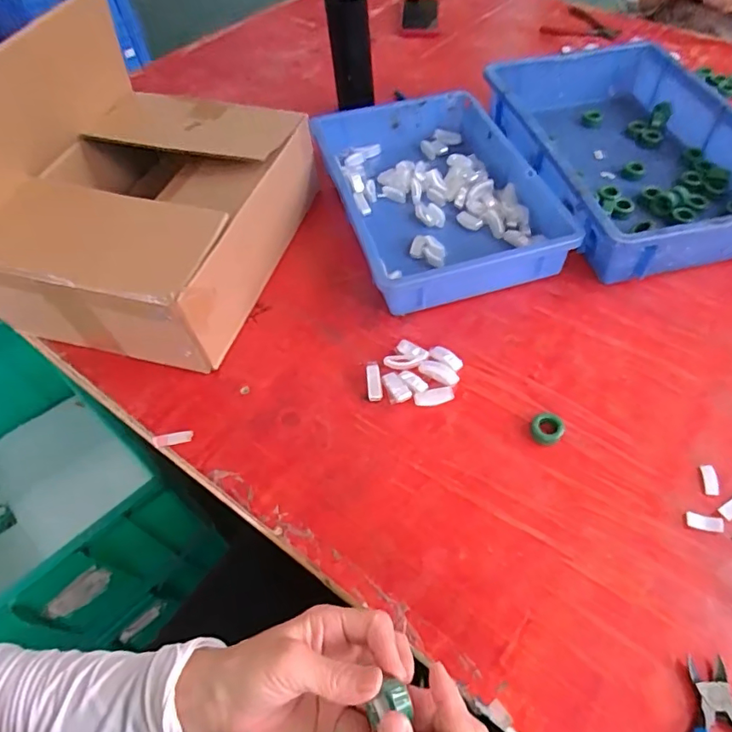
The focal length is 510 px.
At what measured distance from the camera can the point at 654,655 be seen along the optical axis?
0.355 meters

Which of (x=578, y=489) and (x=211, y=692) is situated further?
(x=578, y=489)

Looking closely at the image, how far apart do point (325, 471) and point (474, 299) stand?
274 millimetres

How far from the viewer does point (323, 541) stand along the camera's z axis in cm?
43.8

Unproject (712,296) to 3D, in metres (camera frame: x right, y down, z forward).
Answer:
(0.414, -0.082, 0.575)

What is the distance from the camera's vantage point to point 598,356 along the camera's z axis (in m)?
0.534

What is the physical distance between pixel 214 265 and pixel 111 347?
15.6cm

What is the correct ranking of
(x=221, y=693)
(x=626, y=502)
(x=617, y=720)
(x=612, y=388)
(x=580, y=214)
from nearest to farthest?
(x=221, y=693) < (x=617, y=720) < (x=626, y=502) < (x=612, y=388) < (x=580, y=214)

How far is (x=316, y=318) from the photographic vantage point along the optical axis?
0.609m

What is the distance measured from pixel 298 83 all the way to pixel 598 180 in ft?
1.929

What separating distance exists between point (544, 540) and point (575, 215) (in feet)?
1.326

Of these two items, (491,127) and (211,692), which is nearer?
(211,692)

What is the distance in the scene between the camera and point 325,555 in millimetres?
433

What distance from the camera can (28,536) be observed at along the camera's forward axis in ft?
3.336

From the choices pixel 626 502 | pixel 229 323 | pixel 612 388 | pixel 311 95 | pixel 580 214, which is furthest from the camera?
pixel 311 95

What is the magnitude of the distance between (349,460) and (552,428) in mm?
200

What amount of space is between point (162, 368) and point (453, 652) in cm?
41.0

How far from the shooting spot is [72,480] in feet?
3.591

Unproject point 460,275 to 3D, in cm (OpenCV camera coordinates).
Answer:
(10.7, -9.7, 55.9)

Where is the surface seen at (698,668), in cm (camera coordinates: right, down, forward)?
(24.9, 22.6, 34.2)

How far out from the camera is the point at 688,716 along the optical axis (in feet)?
1.078

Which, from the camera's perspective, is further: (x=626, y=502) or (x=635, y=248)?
(x=635, y=248)

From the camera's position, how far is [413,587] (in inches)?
15.96
